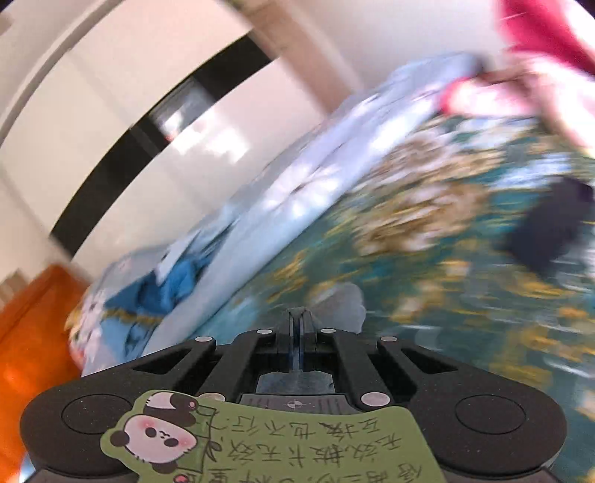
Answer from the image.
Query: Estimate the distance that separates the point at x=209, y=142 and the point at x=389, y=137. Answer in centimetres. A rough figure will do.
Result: I'd say 141 centimetres.
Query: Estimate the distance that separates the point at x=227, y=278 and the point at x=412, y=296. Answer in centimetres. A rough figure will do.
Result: I'd say 44 centimetres.
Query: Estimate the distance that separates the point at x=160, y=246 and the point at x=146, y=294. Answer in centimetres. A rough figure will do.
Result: I'd say 100 centimetres.
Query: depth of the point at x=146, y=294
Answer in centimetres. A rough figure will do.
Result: Estimated at 72 centimetres.
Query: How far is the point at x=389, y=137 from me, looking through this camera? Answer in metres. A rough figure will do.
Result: The camera is 0.62 metres from the point at x=389, y=137.
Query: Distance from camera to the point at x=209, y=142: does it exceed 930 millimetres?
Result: yes
